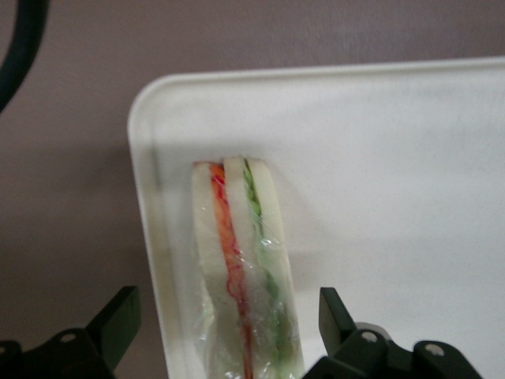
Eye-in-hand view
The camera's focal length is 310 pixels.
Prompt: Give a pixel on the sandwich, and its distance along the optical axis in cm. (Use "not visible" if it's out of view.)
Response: (245, 268), 15.6 centimeters

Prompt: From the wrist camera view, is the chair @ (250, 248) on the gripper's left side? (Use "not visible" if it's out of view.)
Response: not visible

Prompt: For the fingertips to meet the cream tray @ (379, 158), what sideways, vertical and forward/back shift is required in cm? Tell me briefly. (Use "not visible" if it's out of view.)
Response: 9.4 centimeters to the right, 6.8 centimeters up and 4.8 centimeters forward from the fingertips.

